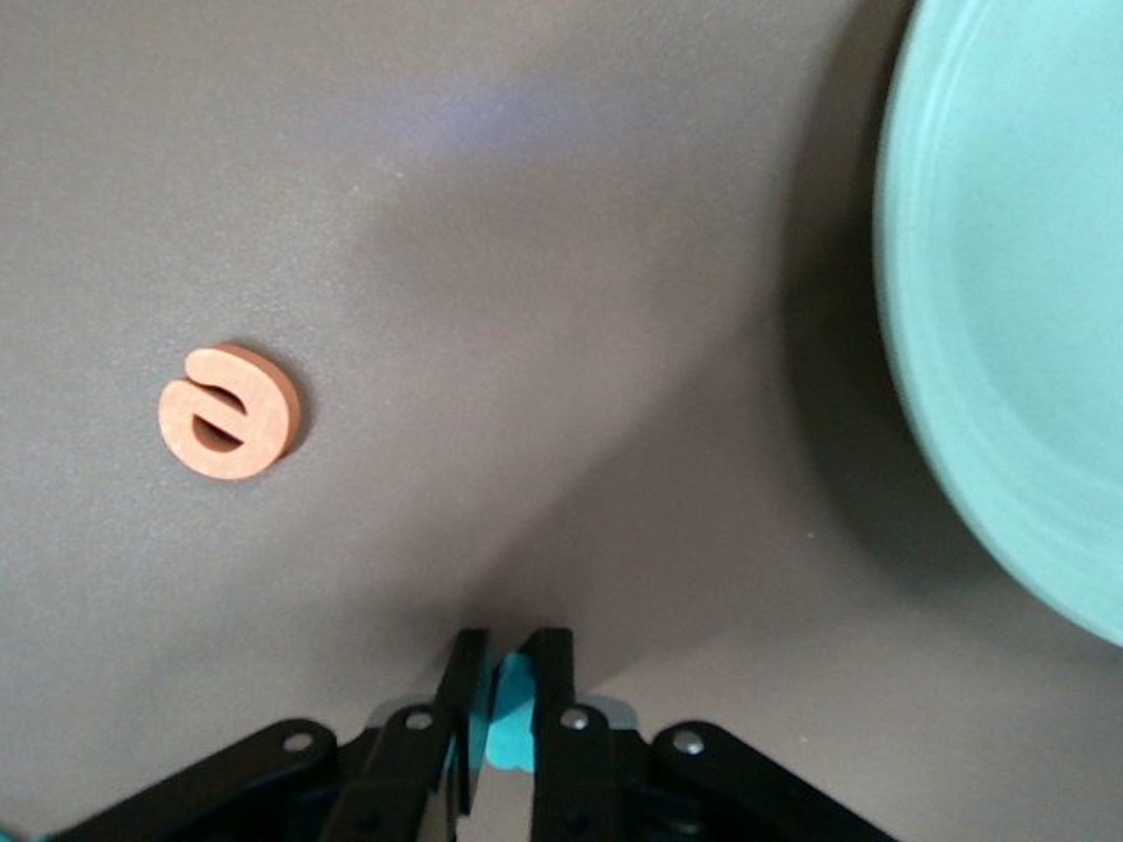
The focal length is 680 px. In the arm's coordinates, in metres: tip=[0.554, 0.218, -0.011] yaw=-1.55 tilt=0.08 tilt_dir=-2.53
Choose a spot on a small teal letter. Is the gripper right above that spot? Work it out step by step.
Small teal letter: at (511, 711)
Spot straight below the gripper: (521, 671)
Gap right in the image ≈ -0.002 m
Gap up in the image ≈ -0.002 m
Image right, in the arm's axes = (cos(yaw), sin(yaw)) = (cos(-1.55), sin(-1.55)) = (0.021, -1.000)
Image up, in the arm's axes = (-sin(yaw), cos(yaw)) = (1.000, 0.021)
Move = gap right * image right + gap up * image up = -0.002 * (0.021, -1.000) + (-0.002) * (1.000, 0.021) = (-0.002, 0.002) m
Goal = tip + move = (0.554, 0.218) + (-0.002, 0.002) = (0.552, 0.220) m
Distance to move = sqrt((-0.002)^2 + 0.002^2) = 0.003 m
Lined up (within 0.02 m)? 0.003 < 0.02, so yes
